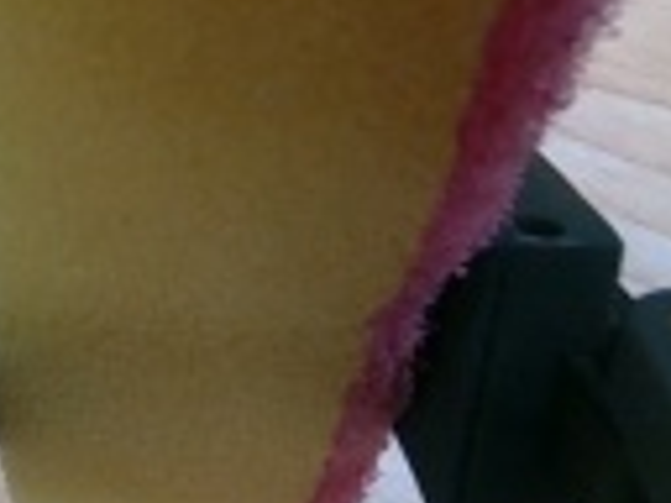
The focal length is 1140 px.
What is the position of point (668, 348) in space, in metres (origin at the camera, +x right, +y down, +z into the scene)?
(0.020, 0.006, 0.077)

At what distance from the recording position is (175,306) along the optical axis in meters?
0.068

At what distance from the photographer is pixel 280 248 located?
64mm

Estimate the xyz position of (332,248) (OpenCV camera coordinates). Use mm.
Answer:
(0, 0, 64)

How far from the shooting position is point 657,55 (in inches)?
7.66

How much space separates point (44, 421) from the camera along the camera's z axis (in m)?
0.078

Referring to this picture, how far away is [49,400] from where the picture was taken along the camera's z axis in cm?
7.6

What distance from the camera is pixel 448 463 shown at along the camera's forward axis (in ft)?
0.290

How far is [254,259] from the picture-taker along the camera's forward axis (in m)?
0.064

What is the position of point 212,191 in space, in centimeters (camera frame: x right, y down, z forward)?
(-0.6, -0.3, 5.9)

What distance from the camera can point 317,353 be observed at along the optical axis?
0.074 m

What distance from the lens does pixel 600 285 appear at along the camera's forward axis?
8.2 centimetres
